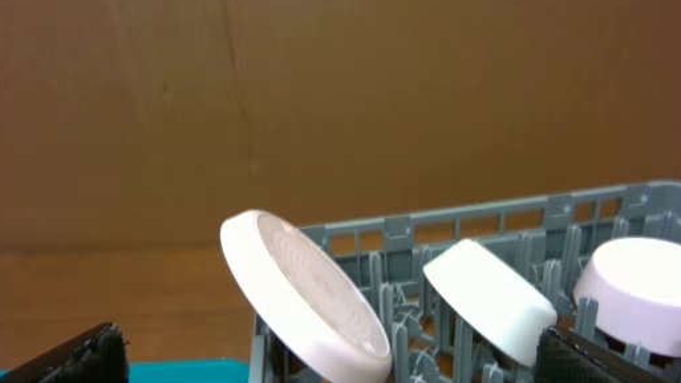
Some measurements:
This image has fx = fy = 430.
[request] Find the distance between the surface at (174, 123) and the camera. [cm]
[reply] roughly 59.3 centimeters
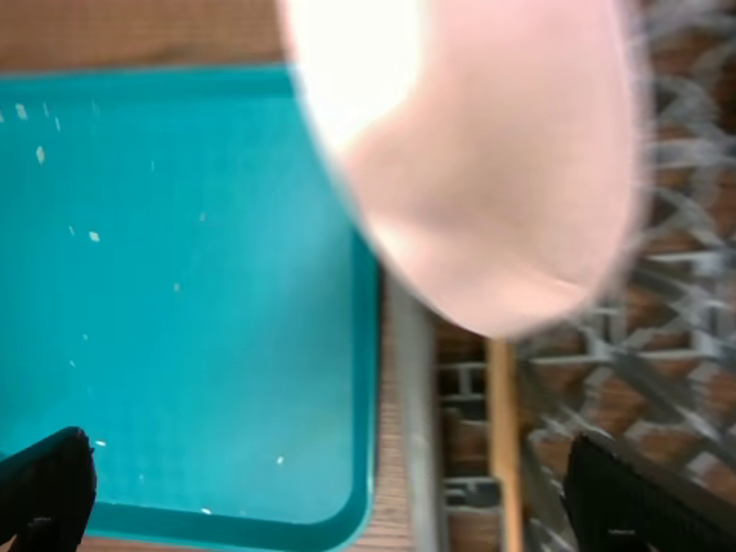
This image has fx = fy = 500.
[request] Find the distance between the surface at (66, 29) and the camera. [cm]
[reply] roughly 28.5 centimeters
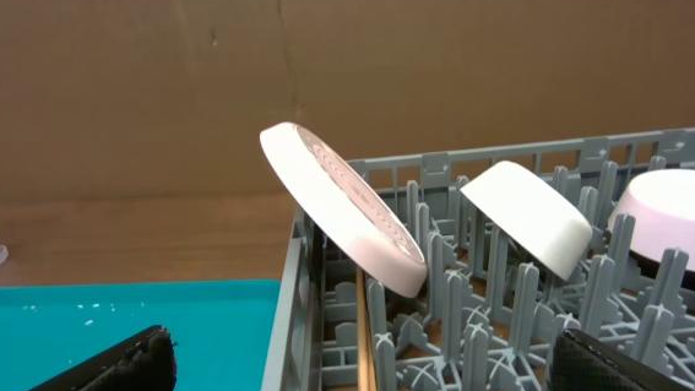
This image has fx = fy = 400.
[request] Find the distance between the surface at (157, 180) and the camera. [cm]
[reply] roughly 67.5 centimeters
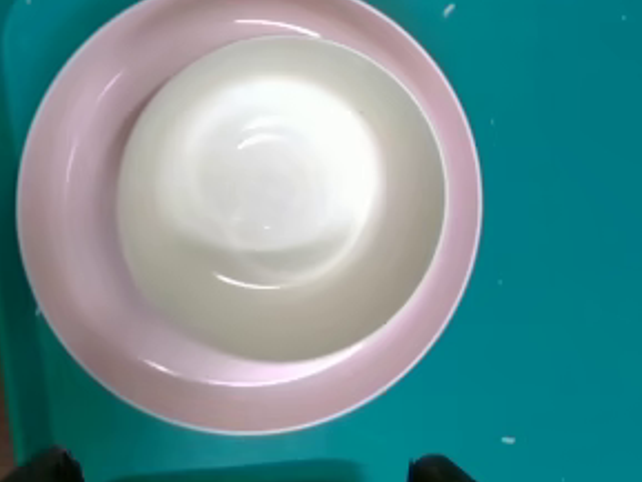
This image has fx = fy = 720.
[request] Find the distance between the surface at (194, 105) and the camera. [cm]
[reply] roughly 28.6 centimeters
